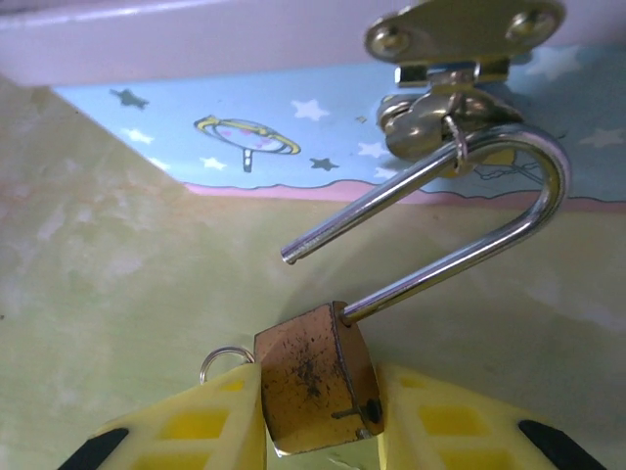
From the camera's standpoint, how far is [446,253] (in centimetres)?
10.2

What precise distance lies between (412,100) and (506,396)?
0.072 meters

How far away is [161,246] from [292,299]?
1.95 inches

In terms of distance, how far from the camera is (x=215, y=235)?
12.2 cm

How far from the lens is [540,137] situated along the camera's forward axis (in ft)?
0.204

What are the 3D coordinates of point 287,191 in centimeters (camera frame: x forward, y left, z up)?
(11.3, 0.8, 1.3)

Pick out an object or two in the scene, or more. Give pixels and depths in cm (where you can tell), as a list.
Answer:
- padlock (313, 377): 8.3 cm
- small silvery ring (220, 364)
- shackle (509, 224)

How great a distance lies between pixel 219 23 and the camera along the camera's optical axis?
51 mm

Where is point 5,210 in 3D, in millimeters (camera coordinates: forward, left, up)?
(149, 122, 10)

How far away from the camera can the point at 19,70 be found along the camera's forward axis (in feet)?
0.225

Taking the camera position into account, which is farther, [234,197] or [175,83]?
[234,197]

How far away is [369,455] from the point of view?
0.093m

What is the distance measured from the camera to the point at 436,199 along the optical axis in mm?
103

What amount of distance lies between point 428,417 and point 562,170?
5.0 centimetres

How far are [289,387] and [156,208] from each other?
0.079 m

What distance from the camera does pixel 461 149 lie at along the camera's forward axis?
0.212ft

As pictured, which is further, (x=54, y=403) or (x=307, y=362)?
(x=54, y=403)

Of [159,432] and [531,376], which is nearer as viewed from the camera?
[159,432]
